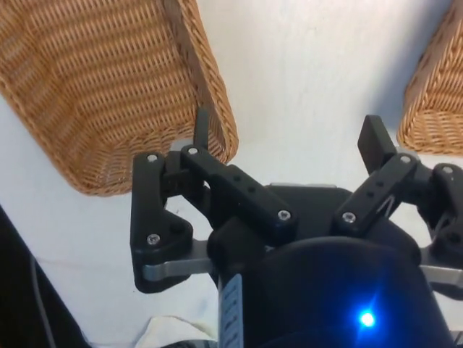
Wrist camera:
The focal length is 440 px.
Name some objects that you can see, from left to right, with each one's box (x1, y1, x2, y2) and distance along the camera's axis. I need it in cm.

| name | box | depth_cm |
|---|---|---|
| brown wicker basket | [0, 0, 238, 196] | 47.7 |
| white cloth | [135, 317, 214, 348] | 85.8 |
| brown wicker basket | [398, 0, 463, 155] | 53.1 |

